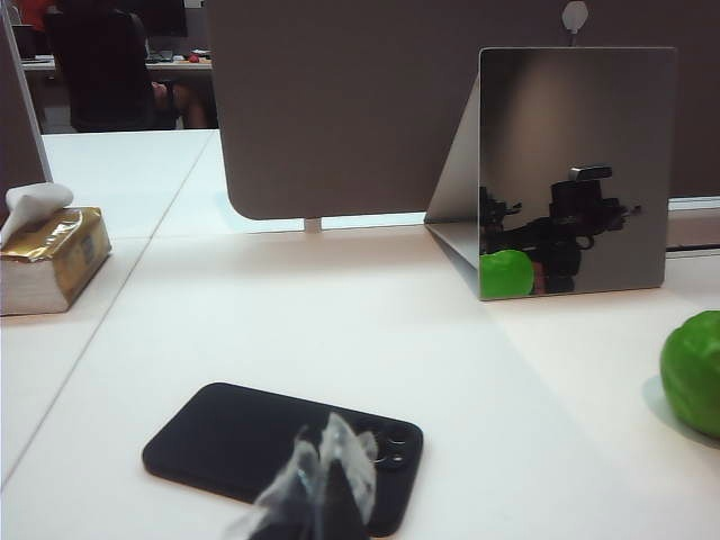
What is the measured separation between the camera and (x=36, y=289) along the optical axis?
464 mm

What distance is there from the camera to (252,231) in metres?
0.67

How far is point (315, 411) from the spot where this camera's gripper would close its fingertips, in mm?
254

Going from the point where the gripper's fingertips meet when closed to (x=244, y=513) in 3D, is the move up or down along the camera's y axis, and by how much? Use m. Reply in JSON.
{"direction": "down", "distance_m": 0.095}

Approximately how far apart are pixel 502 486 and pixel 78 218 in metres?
0.48

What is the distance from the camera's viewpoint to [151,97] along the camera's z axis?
2725 millimetres

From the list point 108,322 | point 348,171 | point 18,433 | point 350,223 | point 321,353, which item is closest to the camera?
point 18,433

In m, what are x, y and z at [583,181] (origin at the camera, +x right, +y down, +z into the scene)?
(0.207, -0.087, 0.496)

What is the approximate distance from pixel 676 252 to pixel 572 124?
240 millimetres

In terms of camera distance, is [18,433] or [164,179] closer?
[18,433]

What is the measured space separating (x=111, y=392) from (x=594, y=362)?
0.37m

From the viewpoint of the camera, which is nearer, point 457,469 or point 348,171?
point 457,469

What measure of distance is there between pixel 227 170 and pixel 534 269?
369 mm

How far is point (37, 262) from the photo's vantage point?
1.493 ft

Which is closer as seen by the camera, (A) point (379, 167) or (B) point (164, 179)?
(A) point (379, 167)

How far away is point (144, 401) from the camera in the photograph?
367 mm

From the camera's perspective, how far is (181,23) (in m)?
3.60

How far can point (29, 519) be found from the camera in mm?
278

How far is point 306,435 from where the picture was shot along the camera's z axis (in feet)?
1.05

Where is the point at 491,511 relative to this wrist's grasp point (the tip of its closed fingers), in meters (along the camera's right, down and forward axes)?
(0.076, 0.095, 0.189)

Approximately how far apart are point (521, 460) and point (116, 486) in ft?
0.79

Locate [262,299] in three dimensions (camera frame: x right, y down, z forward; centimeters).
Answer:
(-10.5, 2.8, 50.3)

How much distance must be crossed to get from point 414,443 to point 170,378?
19.6 centimetres

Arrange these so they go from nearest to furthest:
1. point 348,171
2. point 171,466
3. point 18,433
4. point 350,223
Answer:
point 171,466, point 18,433, point 348,171, point 350,223

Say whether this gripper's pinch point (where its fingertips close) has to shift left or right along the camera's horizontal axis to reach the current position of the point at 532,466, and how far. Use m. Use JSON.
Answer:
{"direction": "right", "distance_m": 0.109}

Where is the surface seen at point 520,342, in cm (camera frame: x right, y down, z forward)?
(12.8, 6.0, 43.3)

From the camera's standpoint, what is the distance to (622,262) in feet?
1.69
